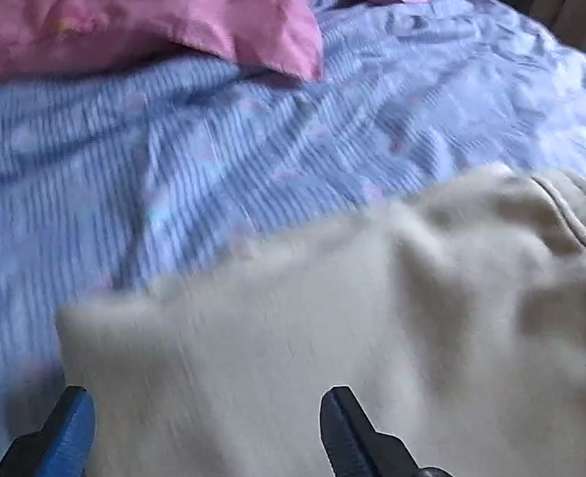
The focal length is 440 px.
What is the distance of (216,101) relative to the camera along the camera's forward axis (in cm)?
36.8

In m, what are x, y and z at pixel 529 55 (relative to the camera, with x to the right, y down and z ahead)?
(0.356, -0.267, 0.528)

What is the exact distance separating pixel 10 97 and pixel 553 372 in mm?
514

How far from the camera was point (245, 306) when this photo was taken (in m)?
0.177

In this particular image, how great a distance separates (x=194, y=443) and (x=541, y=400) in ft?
0.561

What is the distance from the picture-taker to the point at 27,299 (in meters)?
0.231

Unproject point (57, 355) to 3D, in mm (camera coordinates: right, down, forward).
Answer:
(-132, 65, 213)

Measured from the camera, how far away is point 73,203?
29.0cm

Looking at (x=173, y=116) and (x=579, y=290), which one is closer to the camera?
(x=579, y=290)

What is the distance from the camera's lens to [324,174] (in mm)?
329

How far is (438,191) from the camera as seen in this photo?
10.13 inches

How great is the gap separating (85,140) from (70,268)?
138 millimetres

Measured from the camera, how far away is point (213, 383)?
0.159m

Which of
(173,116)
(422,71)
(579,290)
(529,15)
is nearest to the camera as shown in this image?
(579,290)

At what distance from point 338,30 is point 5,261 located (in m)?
0.428

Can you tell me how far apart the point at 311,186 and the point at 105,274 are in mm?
157

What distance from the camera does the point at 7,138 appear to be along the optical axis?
0.317m

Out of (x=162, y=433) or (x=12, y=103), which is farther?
(x=12, y=103)

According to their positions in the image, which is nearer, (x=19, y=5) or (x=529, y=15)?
(x=19, y=5)

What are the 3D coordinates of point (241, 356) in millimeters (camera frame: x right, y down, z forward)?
(-20, 46, 166)

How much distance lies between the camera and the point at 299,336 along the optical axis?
177 mm

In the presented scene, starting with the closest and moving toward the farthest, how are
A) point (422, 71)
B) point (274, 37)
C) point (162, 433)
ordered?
point (162, 433) < point (274, 37) < point (422, 71)

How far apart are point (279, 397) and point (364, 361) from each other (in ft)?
0.136
